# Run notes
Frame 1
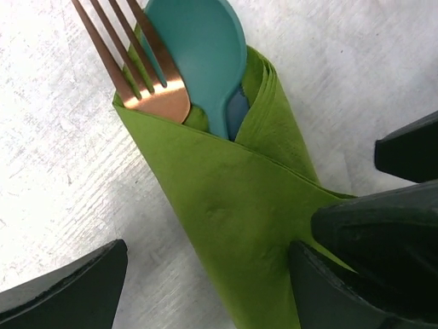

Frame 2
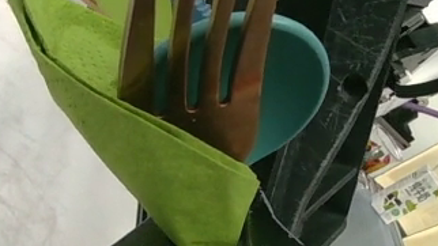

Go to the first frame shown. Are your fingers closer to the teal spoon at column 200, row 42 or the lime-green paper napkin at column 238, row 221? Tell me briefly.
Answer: That's the lime-green paper napkin.
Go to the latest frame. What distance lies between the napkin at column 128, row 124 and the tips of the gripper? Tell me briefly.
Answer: approx 0.055 meters
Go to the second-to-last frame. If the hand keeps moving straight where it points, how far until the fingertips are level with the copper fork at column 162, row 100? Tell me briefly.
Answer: Looks like 0.036 meters.
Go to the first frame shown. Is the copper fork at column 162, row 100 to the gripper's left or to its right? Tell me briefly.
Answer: It's left for the copper fork at column 162, row 100.
